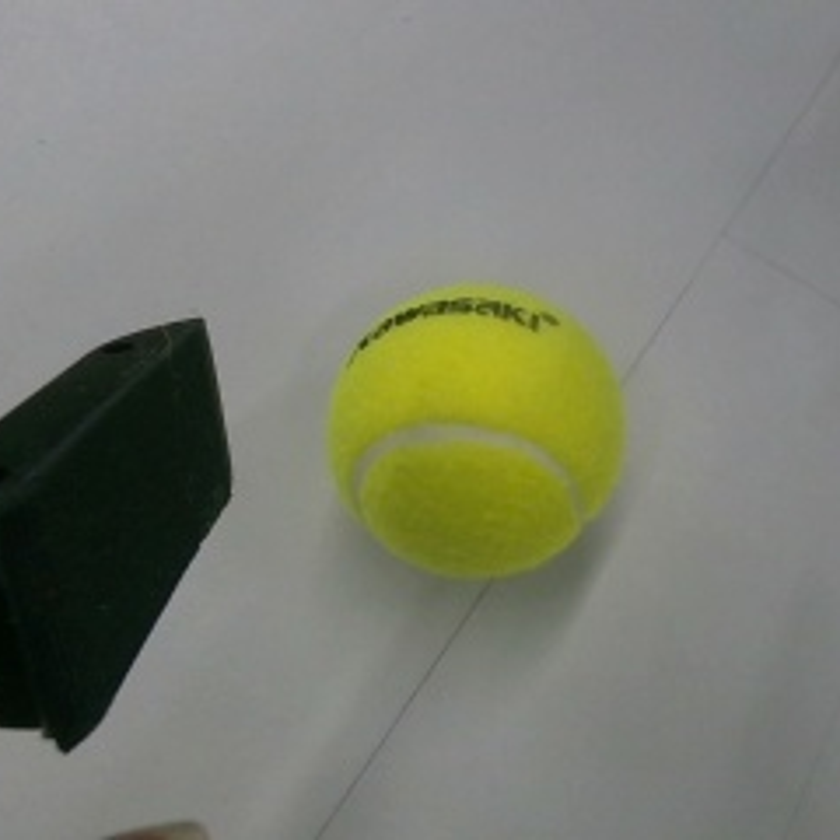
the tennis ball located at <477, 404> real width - 6 cm.
